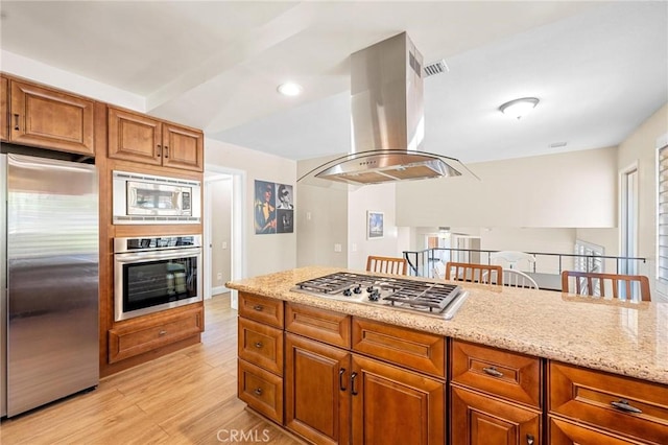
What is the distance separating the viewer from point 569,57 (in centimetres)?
205

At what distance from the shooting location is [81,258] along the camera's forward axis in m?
2.20

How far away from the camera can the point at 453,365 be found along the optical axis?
47.9 inches

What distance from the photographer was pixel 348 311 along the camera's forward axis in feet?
4.80

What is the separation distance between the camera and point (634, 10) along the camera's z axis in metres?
1.60

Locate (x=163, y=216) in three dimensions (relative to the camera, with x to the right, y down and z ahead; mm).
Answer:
(-1620, -54, 2773)

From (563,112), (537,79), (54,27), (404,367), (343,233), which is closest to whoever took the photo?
(404,367)

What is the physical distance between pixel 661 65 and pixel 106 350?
4815 millimetres

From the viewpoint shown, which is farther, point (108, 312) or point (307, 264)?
point (307, 264)

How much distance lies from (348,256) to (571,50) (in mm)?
3404

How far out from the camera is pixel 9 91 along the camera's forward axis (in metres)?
1.97

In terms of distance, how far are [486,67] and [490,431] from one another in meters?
2.28

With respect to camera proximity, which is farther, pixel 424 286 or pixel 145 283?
pixel 145 283

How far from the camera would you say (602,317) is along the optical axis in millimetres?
1352

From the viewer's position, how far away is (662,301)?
2734 mm

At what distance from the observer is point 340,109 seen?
2922 mm

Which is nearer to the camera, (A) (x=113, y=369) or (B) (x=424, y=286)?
(B) (x=424, y=286)

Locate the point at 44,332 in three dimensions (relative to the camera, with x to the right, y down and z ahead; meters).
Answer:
(-2.01, 0.77, 2.03)

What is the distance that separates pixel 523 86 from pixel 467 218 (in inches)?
137

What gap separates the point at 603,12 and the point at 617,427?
202cm

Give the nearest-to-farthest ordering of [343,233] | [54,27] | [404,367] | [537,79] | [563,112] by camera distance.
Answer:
1. [404,367]
2. [54,27]
3. [537,79]
4. [563,112]
5. [343,233]

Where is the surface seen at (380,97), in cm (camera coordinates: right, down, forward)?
(27, -72, 169)

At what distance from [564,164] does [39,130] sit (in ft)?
21.3
